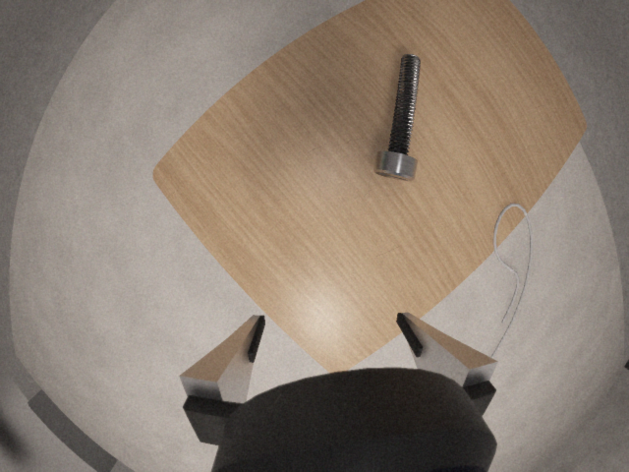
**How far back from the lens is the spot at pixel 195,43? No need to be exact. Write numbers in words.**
six inches

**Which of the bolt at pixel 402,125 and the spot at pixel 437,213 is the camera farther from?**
the spot at pixel 437,213

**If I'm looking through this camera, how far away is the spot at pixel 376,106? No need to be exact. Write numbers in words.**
seven inches

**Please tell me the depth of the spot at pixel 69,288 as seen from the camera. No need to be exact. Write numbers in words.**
eight inches

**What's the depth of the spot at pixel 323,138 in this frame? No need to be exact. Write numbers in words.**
seven inches

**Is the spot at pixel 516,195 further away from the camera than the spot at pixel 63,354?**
no

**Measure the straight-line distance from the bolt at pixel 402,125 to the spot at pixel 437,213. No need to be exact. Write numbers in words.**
three inches

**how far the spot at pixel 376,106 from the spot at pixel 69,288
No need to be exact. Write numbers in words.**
sixteen inches

